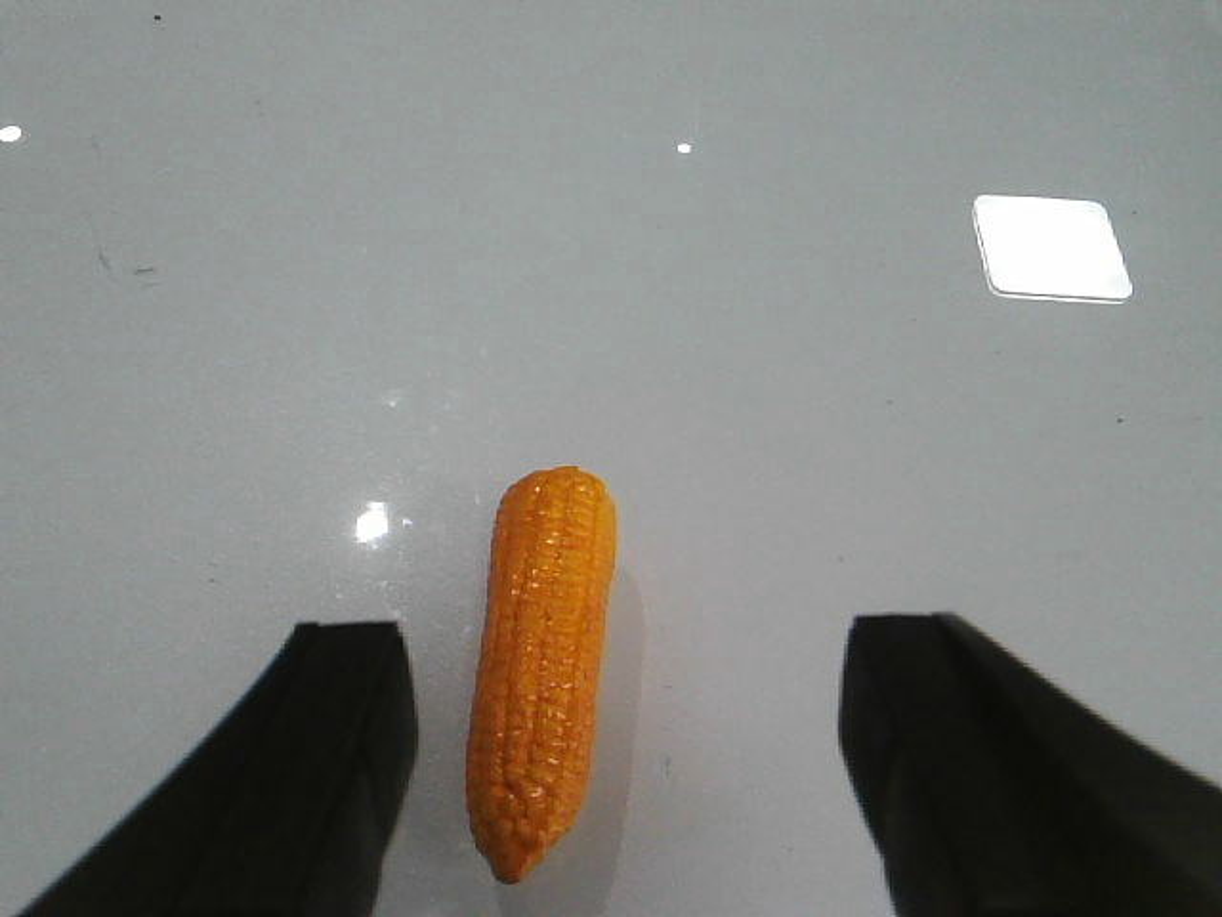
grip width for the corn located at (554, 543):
4 centimeters
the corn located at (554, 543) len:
13 centimeters
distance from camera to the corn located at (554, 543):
32 centimeters
